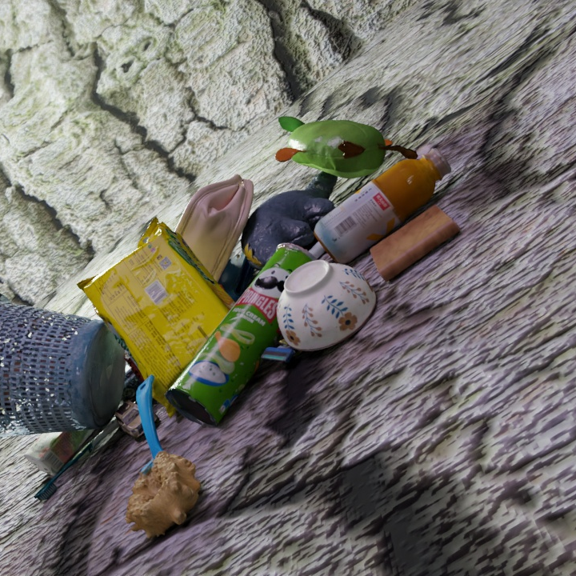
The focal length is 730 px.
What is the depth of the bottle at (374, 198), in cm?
94.6
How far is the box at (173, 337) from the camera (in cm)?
104.2
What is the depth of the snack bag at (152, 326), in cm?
96.5
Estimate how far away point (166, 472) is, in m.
0.764
